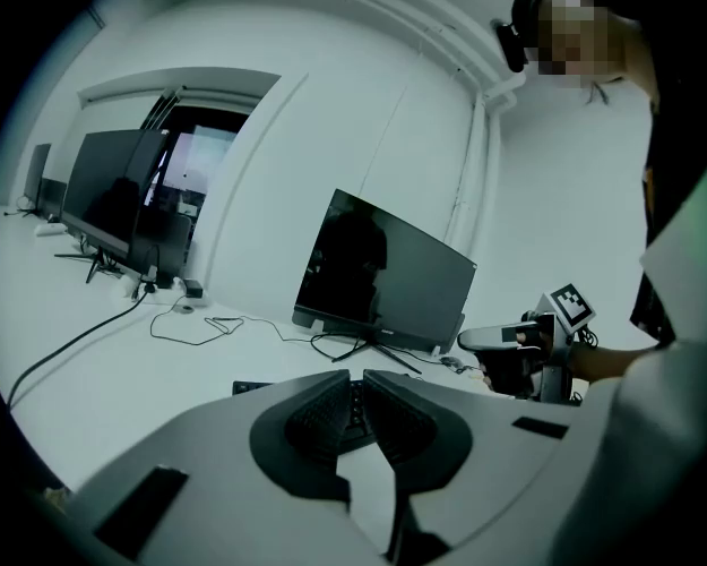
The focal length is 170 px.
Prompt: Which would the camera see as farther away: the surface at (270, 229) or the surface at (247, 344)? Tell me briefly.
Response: The surface at (270, 229) lies farther out.

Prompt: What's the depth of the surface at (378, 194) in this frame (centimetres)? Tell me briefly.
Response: Maybe 71.4 centimeters.

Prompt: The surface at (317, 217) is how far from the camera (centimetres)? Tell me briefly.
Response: The depth is 65.4 centimeters.

